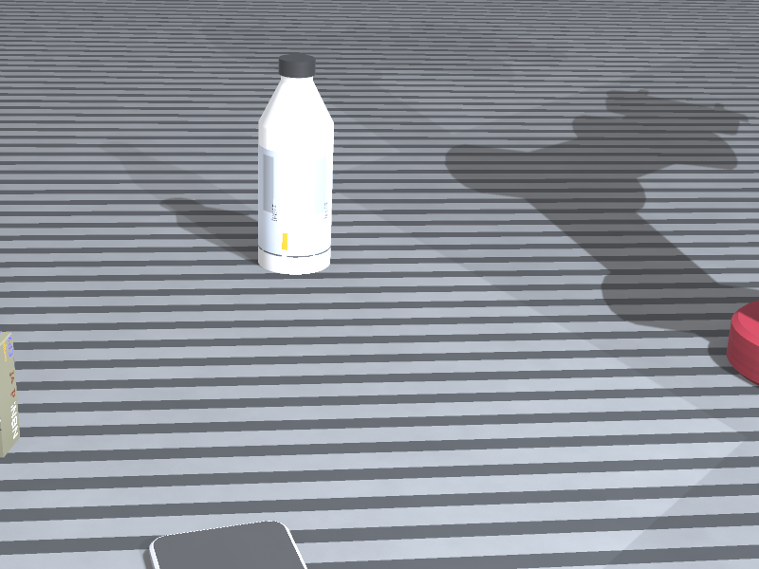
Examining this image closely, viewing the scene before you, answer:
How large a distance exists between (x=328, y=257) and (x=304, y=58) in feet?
0.559

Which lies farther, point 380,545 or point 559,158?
point 559,158

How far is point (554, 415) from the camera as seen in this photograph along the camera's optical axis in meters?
0.868

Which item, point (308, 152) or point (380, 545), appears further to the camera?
point (308, 152)

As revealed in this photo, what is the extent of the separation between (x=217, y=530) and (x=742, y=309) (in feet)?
1.486

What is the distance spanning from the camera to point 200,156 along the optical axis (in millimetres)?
1394

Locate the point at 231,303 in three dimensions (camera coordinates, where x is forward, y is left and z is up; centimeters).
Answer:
(102.4, 11.7, -1.5)

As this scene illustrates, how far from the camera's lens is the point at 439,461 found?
0.806m

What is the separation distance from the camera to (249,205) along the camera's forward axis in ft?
4.103

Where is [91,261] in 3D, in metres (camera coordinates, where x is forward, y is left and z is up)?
(1.098, 0.244, 0.020)

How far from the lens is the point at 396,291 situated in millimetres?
1061

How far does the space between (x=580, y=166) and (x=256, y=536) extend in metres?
0.811

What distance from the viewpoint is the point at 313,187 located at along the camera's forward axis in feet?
3.489

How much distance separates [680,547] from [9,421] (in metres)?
0.405

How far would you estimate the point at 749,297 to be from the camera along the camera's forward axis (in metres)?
1.079

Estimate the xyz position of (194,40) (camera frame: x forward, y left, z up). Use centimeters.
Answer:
(196.0, 27.9, 36.9)

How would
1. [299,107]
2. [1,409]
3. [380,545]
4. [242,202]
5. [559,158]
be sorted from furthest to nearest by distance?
[559,158], [242,202], [299,107], [1,409], [380,545]

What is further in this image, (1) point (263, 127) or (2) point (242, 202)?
(2) point (242, 202)

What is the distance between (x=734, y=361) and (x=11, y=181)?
732mm

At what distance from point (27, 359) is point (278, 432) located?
0.679 ft

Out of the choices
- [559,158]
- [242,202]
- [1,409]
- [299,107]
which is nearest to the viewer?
[1,409]

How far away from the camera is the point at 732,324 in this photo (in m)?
0.945

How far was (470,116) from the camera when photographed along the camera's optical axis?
160.0 cm
